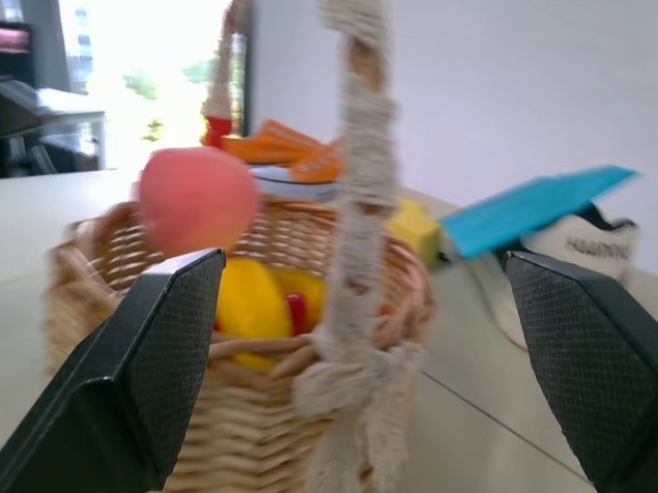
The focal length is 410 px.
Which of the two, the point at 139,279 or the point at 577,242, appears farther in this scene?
the point at 577,242

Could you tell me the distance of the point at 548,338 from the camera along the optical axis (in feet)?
0.269

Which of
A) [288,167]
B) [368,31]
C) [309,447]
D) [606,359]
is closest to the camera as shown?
[606,359]

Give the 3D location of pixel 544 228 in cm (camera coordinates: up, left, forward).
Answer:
(1.4, -17.0, 32.0)

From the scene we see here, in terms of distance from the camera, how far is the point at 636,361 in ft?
0.196

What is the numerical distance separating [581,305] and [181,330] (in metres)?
0.072

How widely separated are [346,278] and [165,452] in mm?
68

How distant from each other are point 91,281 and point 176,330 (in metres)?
0.116

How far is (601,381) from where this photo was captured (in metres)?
0.067

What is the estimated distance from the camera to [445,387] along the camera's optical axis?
0.281m

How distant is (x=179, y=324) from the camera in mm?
73

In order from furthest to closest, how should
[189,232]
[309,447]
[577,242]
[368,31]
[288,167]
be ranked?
1. [288,167]
2. [577,242]
3. [189,232]
4. [309,447]
5. [368,31]

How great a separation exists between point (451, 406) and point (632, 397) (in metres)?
0.223

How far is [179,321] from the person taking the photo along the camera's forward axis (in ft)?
0.239

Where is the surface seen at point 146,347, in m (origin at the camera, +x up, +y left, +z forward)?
(-0.015, 0.028, 0.062)

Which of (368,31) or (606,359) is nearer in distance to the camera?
(606,359)

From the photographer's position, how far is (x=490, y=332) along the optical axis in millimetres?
348

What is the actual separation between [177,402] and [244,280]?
0.550ft

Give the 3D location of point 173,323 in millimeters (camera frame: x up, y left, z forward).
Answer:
(-13, 27, 70)

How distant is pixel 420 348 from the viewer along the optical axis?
160 mm

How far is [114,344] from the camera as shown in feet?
0.198

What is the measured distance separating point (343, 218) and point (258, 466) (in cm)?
9.9

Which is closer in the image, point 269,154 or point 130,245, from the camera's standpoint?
point 130,245
